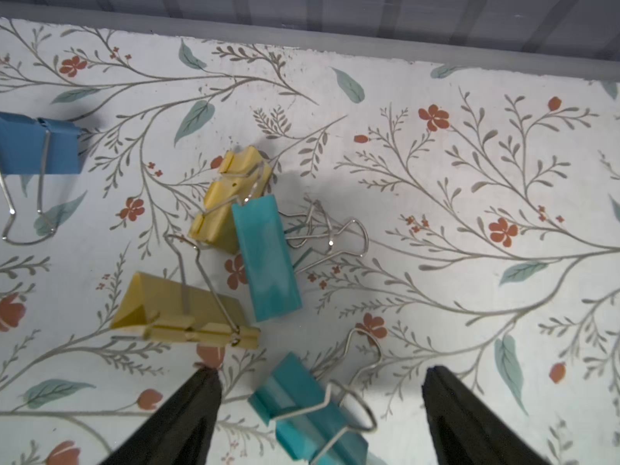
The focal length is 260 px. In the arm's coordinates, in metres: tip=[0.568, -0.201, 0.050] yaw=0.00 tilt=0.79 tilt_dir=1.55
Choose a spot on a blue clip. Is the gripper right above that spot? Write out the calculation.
Blue clip: at (14, 133)
Where the gripper would land: (316, 366)
Gap right in the image ≈ -0.143 m
Gap up in the image ≈ 0.098 m
Image right, in the arm's axes = (cos(yaw), sin(yaw)) = (cos(0.00), sin(0.00)) = (1.000, 0.000)
Image up, in the arm's axes = (-sin(yaw), cos(yaw)) = (0.000, 1.000)
Move = gap right × image right + gap up × image up = -0.143 × (1.000, 0.000) + 0.098 × (0.000, 1.000) = (-0.143, 0.098) m
Goal = tip + move = (0.568, -0.201) + (-0.143, 0.098) = (0.425, -0.103) m
Distance to move = √((-0.143)² + 0.098²) = 0.173 m
Lined up (within 0.02 m)? 0.173 ≥ 0.02, so no
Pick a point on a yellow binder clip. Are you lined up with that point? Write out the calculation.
Yellow binder clip: at (245, 168)
Where the gripper would land: (316, 366)
Gap right in the image ≈ -0.036 m
Gap up in the image ≈ 0.086 m
Image right, in the arm's axes = (cos(yaw), sin(yaw)) = (cos(0.00), sin(0.00)) = (1.000, 0.000)
Image up, in the arm's axes = (-sin(yaw), cos(yaw)) = (0.000, 1.000)
Move = gap right × image right + gap up × image up = -0.036 × (1.000, 0.000) + 0.086 × (0.000, 1.000) = (-0.036, 0.086) m
Goal = tip + move = (0.568, -0.201) + (-0.036, 0.086) = (0.532, -0.115) m
Distance to move = √((-0.036)² + 0.086²) = 0.093 m
Lined up (within 0.02 m)? 0.093 ≥ 0.02, so no
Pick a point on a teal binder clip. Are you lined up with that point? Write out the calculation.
Teal binder clip: at (262, 239)
Where the gripper would land: (316, 366)
Gap right in the image ≈ -0.024 m
Gap up in the image ≈ 0.051 m
Image right, in the arm's axes = (cos(yaw), sin(yaw)) = (cos(0.00), sin(0.00)) = (1.000, 0.000)
Image up, in the arm's axes = (-sin(yaw), cos(yaw)) = (0.000, 1.000)
Move = gap right × image right + gap up × image up = -0.024 × (1.000, 0.000) + 0.051 × (0.000, 1.000) = (-0.024, 0.051) m
Goal = tip + move = (0.568, -0.201) + (-0.024, 0.051) = (0.544, -0.150) m
Distance to move = √((-0.024)² + 0.051²) = 0.056 m
Lined up (within 0.02 m)? 0.056 ≥ 0.02, so no
